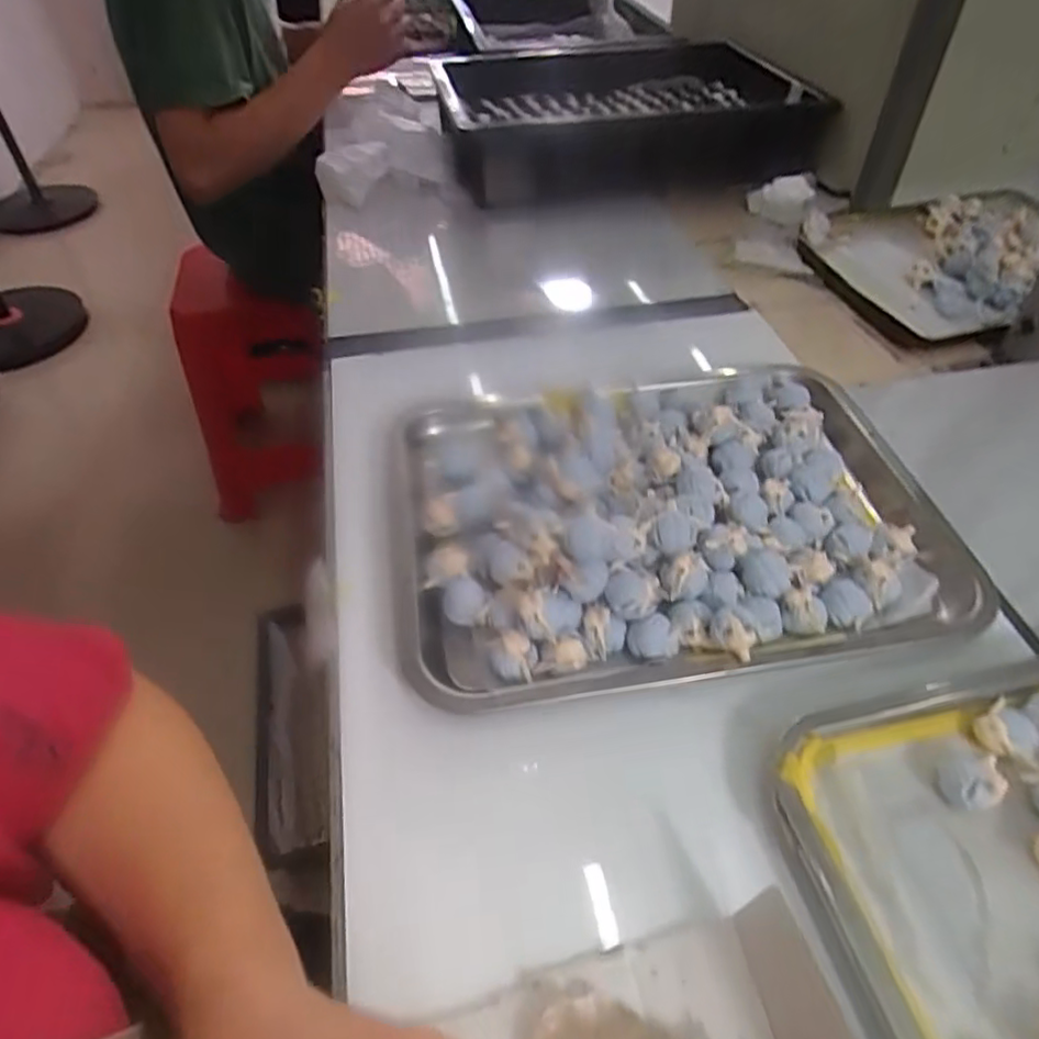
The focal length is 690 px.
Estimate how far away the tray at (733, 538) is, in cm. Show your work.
Edge pixels: (397, 651), (983, 568)
Physical span ≈ 38.9 cm
Span in the image = √((983 − 397)² + (651 − 568)²) = 592 px
Distance from the camera = focal length × physical span ÷ span in the image = 690 × 38.9 ÷ 592 = 45.3 cm
